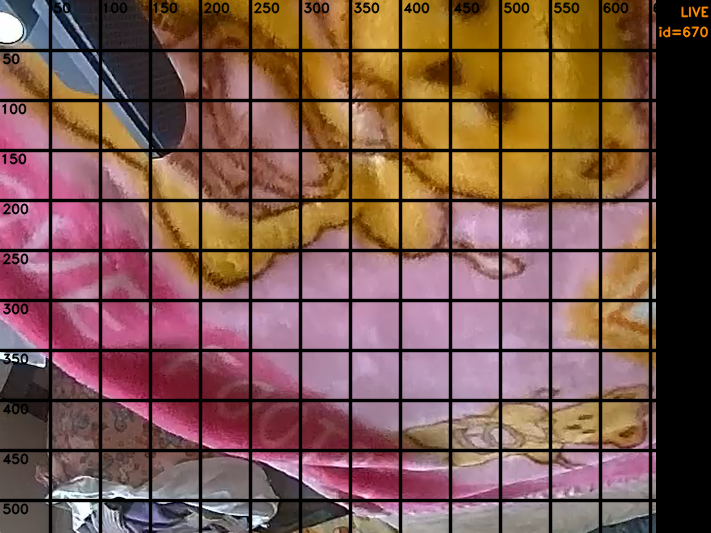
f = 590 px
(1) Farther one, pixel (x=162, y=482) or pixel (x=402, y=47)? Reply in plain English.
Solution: The farther one is pixel (x=162, y=482).
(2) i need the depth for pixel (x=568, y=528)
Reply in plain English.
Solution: Close to 1.023 metres.
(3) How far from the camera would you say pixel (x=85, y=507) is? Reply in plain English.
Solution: Roughly 1.143 metres from the viewpoint.
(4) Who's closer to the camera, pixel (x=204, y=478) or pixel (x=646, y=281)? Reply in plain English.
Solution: Pixel (x=646, y=281) is the nearer one.
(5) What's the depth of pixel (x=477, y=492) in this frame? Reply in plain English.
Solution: 0.638 metres, roughly.
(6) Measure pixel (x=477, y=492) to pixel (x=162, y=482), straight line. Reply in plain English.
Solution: I get 0.731 metres.
